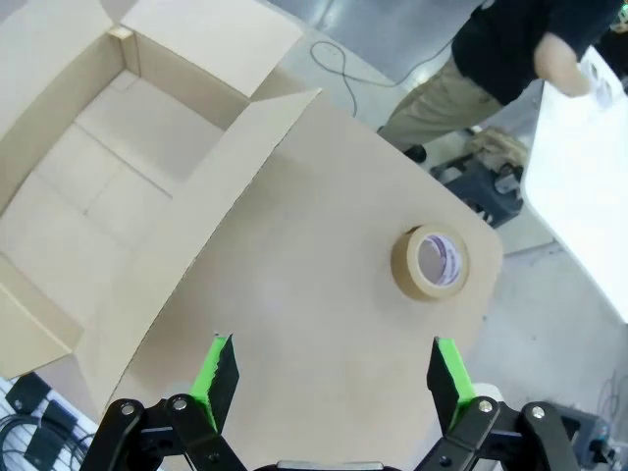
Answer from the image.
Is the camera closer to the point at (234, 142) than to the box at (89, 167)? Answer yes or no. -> Yes
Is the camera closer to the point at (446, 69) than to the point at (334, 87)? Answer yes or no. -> Yes
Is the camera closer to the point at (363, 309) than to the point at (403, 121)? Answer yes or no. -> Yes
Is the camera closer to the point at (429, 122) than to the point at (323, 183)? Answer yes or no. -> No
